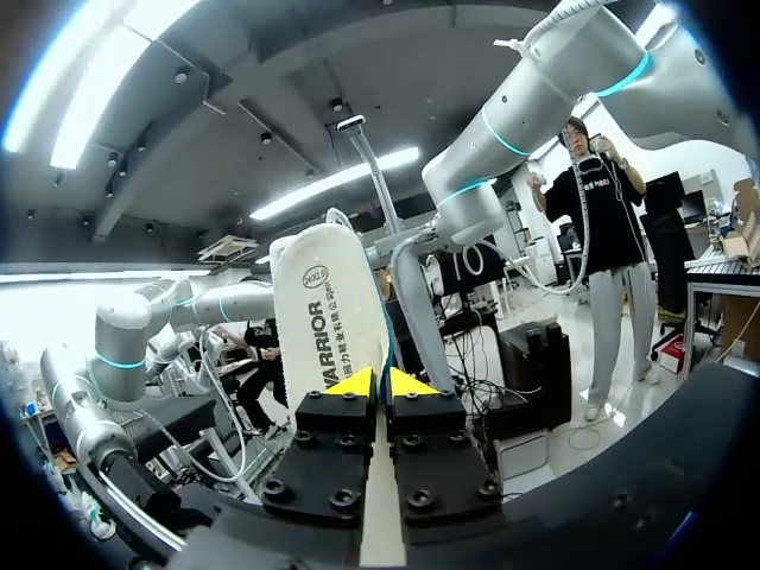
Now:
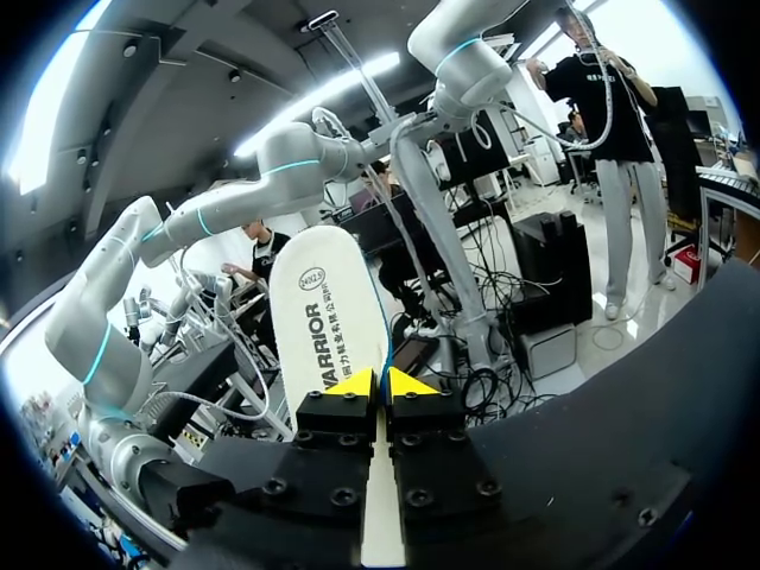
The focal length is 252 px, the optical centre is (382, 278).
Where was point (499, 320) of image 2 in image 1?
[474, 424]
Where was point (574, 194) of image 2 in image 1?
[568, 295]
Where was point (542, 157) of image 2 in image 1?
[541, 258]
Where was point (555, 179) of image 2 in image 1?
[552, 280]
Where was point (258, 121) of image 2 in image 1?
[279, 188]
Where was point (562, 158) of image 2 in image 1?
[560, 259]
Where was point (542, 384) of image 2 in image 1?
[510, 483]
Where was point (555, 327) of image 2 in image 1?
[528, 433]
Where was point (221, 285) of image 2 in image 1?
[213, 343]
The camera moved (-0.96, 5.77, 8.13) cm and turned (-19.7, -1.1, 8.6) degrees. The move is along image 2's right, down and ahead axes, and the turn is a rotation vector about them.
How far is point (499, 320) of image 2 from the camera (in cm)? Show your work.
Match in image 1: (474, 424)
Lens distortion: too large to triangulate
Depth ≈ 105.6 cm
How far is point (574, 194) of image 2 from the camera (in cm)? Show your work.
Match in image 1: (568, 295)
Lens distortion: too large to triangulate
Depth ≈ 303.5 cm
